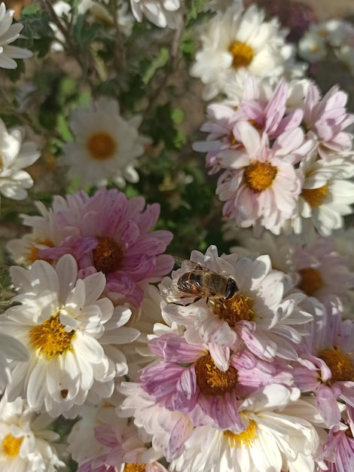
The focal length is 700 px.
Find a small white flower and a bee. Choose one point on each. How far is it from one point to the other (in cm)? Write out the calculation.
Small white flower: at (240, 49), depth ≈ 32.6 cm
Bee: at (199, 284), depth ≈ 20.1 cm
Offset across the image ≈ 10.4 cm
Depth offset = 32.6 - 20.1 = 12.5 cm
Distance = √(offset across the image² + depth offset²) = √(10.4² + 12.5²) = 16.3 cm
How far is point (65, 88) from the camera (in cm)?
36.2
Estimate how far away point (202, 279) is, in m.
0.202
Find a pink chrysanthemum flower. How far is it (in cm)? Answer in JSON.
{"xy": [105, 240], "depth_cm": 22.9}
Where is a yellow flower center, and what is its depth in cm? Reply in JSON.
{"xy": [51, 338], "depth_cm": 21.2}
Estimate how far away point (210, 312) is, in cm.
20.4
